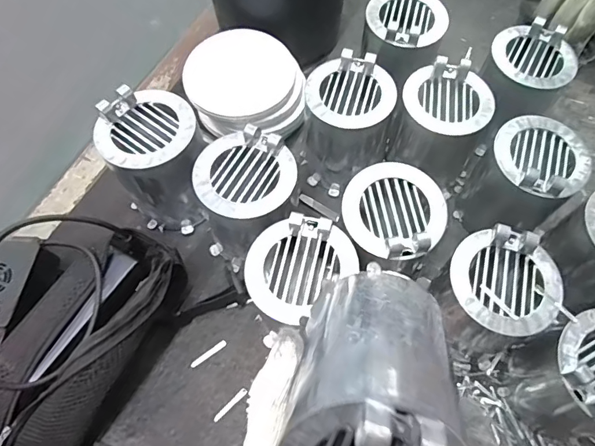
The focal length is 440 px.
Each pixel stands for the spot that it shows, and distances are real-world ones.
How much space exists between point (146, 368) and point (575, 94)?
609mm

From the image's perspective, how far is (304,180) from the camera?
19.96 inches

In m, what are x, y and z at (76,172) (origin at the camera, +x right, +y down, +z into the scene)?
(-0.250, -0.057, 0.523)

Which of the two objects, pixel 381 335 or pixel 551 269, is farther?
pixel 551 269

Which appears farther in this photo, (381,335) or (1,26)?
(1,26)

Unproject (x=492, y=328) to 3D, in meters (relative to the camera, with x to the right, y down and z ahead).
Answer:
(0.146, 0.079, 0.322)

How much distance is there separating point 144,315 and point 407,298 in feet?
0.679

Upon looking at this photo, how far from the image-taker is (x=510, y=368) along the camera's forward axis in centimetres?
40.3

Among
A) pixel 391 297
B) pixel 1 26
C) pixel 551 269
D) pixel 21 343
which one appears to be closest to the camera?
pixel 391 297

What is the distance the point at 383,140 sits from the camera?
1.444 ft

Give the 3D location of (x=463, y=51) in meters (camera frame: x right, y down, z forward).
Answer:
(0.231, -0.239, 0.601)

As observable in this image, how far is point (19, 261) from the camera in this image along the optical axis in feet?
1.342

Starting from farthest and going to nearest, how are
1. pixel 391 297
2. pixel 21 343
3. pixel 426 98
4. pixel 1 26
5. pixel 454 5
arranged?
pixel 1 26
pixel 454 5
pixel 426 98
pixel 21 343
pixel 391 297

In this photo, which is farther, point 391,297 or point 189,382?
point 189,382

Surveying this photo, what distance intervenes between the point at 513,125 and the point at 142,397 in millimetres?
424

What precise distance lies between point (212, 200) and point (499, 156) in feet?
0.850

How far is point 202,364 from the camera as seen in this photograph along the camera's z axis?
42.3 cm

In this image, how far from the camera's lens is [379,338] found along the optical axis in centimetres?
21.3

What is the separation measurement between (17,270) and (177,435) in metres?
0.202

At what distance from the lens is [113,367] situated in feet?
1.155

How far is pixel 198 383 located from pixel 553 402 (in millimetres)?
317

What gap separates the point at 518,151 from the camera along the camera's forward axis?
0.394 metres

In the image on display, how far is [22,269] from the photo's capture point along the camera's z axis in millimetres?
404
